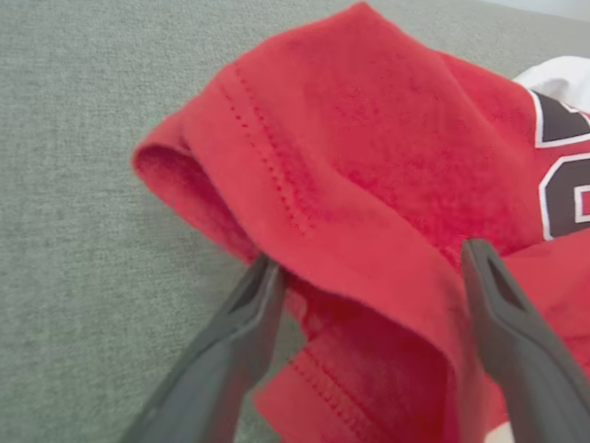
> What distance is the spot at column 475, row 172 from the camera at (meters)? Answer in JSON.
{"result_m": 0.140}
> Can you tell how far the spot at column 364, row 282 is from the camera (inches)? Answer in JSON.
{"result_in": 3.8}
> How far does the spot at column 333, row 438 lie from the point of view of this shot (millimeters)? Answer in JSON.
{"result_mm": 103}
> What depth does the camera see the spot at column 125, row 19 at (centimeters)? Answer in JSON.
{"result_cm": 21.5}
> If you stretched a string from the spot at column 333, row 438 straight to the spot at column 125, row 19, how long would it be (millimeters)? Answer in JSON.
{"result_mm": 204}
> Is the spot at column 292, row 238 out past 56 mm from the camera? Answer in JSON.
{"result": true}
